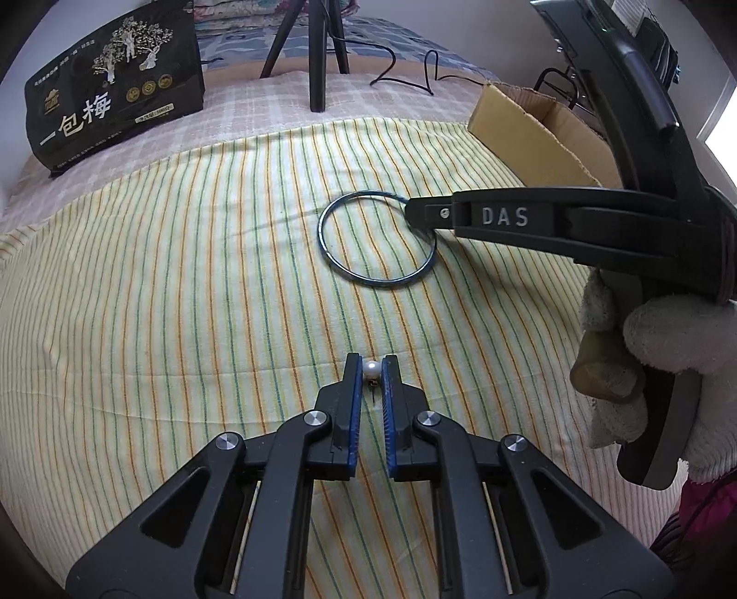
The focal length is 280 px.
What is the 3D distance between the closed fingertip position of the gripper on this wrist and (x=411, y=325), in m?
0.03

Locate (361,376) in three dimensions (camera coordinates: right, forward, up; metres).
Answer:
(-0.003, 0.106, -0.033)

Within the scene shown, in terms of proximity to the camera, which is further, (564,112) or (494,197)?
(564,112)

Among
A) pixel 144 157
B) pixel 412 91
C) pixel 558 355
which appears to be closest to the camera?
pixel 558 355

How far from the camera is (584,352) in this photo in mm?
88

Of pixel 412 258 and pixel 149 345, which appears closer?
pixel 149 345

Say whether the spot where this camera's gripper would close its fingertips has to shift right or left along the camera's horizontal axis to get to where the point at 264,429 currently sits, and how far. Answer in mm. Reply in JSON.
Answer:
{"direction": "left", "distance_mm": 45}

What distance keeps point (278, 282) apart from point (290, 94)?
0.24m

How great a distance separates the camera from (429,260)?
15.8 cm

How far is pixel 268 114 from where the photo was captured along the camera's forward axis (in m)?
0.22

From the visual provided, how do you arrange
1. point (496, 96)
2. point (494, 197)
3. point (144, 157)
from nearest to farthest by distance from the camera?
point (494, 197), point (144, 157), point (496, 96)

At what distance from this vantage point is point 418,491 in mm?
102

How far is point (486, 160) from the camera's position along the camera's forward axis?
0.23 meters

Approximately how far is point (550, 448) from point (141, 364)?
22.1 cm

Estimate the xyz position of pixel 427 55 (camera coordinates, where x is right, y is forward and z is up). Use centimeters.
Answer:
(14.0, 49.9, 57.0)

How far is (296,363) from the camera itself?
12.2 centimetres

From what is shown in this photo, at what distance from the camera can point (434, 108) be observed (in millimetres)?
282

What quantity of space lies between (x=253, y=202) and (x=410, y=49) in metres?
0.70

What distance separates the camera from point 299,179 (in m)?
0.18

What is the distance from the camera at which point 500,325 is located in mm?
148

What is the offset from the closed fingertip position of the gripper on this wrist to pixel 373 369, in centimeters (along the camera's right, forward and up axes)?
(0.2, -1.2, 0.1)

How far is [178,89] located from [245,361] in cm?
29.1

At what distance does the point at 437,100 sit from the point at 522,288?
0.28 metres

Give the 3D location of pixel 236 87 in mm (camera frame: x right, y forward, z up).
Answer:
(-163, 253, 249)

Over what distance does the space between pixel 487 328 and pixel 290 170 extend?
0.532 ft

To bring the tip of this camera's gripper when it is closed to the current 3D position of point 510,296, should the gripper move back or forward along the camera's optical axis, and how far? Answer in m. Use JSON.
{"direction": "forward", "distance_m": 0.029}
